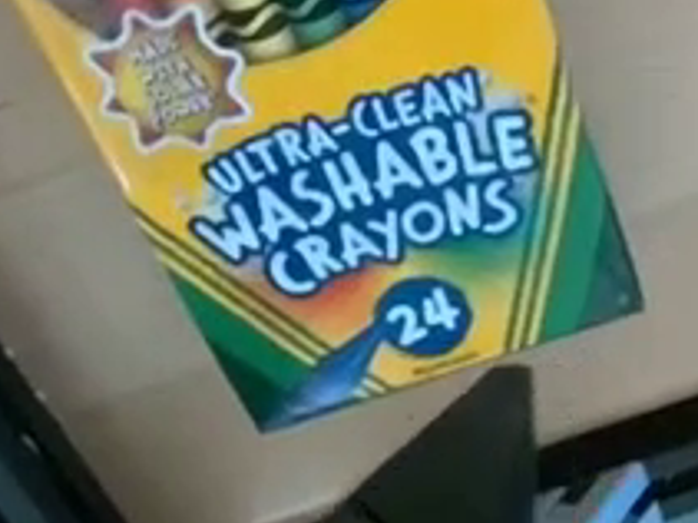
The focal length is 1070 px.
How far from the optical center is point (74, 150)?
0.652ft

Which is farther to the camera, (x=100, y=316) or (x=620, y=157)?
(x=100, y=316)

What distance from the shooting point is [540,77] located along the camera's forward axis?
6.19 inches

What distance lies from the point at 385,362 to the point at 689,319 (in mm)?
69

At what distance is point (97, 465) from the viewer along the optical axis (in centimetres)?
23.5

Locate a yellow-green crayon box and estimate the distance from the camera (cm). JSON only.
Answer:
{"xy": [289, 44], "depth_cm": 15.7}

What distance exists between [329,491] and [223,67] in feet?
0.36

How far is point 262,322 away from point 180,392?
0.05 metres

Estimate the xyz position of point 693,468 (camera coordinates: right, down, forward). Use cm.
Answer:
(7.5, 4.6, 22.7)

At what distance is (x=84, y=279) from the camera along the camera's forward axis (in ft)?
0.69

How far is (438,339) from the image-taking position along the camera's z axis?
18.1cm

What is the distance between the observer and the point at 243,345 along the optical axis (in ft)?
0.60

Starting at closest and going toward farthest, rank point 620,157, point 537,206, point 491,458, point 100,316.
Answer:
point 491,458 < point 537,206 < point 620,157 < point 100,316

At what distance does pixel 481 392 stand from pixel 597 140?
0.11 metres

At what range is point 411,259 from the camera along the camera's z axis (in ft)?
0.57

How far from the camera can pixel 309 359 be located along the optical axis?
0.604 ft

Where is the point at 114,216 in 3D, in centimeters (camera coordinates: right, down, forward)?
(-4.2, -0.8, 20.5)

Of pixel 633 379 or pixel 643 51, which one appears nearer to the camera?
pixel 643 51
